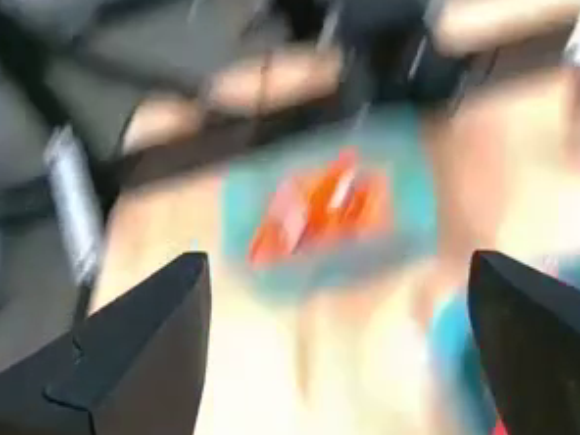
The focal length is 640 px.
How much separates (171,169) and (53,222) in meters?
0.166

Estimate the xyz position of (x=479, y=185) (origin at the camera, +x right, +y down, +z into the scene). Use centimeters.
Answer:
(17.8, -3.1, 59.8)

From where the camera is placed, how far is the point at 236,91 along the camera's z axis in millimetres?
837

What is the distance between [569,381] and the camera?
3.03 inches

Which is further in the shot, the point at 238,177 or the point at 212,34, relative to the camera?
the point at 212,34

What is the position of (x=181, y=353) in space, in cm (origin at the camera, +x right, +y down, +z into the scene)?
(-1.5, 1.8, 8.7)

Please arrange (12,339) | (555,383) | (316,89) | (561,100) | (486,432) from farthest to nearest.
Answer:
(12,339), (316,89), (561,100), (486,432), (555,383)

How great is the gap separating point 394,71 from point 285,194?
0.567ft

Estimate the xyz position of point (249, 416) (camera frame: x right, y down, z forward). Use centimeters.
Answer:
(-3.2, 15.8, 52.1)

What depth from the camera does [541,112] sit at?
0.632 meters

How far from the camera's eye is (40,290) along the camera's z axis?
6.413 ft

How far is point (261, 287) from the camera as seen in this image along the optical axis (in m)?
0.590

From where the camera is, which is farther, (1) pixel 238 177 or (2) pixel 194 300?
(1) pixel 238 177

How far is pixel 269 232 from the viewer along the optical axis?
0.613m

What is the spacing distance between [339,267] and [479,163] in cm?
17.3

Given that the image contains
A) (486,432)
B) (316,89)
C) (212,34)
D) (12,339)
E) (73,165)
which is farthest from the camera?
(212,34)

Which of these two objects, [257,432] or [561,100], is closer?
[257,432]

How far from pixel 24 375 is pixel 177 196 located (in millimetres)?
673

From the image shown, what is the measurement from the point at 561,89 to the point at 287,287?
0.348 meters

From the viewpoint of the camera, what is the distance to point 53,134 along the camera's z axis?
67.7cm

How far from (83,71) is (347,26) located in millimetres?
269

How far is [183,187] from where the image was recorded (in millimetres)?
737

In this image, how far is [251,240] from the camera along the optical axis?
0.615 m
